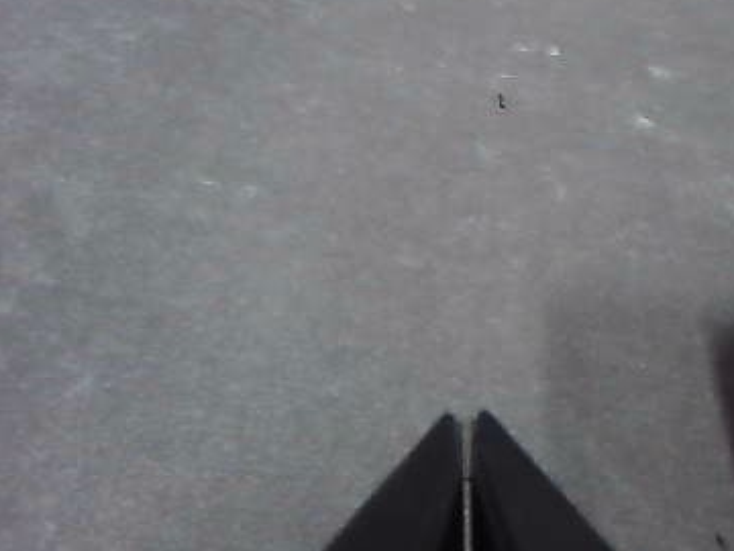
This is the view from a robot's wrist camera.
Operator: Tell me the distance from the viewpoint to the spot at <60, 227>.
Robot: Roughly 34.6 centimeters
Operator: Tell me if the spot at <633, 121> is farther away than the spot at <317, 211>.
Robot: Yes
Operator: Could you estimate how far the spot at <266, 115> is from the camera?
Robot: Roughly 43.0 centimeters
